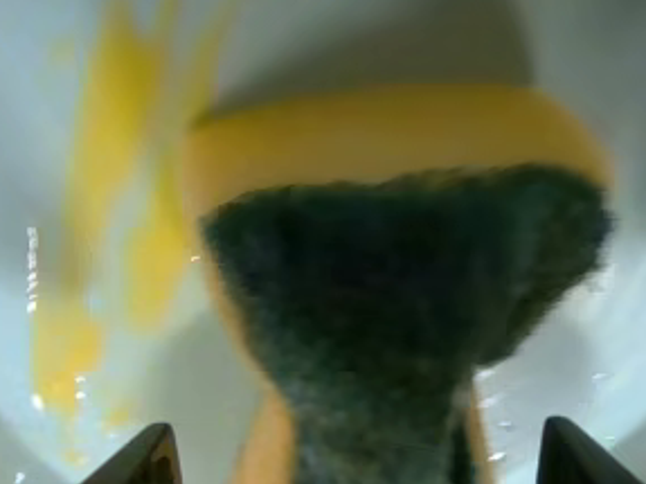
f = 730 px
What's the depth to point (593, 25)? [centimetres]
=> about 10.7 cm
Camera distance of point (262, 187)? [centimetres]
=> about 8.6 cm
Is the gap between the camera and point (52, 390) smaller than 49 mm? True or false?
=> false
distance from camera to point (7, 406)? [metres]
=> about 0.119 m
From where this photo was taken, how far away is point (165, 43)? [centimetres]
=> about 9.6 cm
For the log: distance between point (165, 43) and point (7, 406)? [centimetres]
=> about 6.3 cm
